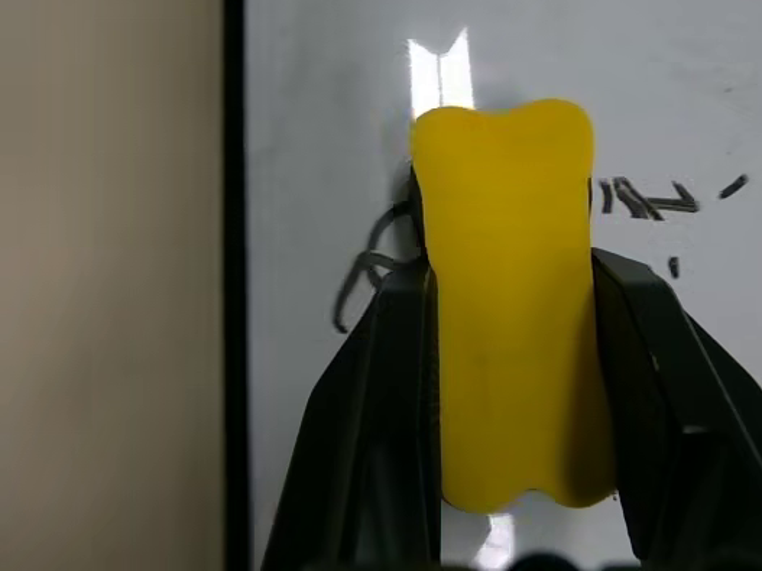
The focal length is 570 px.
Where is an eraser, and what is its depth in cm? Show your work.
Location: (511, 310)
Edges: (499, 110), (529, 490)
Size in the image = √((529 - 499)² + (490 - 110)²) = 381 px
True size ≈ 6.1 cm
Depth = focal length × true size / size in the image = 570 × 6.1 / 381 = 9.1 cm
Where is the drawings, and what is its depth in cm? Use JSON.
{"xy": [658, 204], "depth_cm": 12.0}
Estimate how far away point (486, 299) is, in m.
0.09
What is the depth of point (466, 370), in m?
0.09
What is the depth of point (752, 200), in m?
0.12
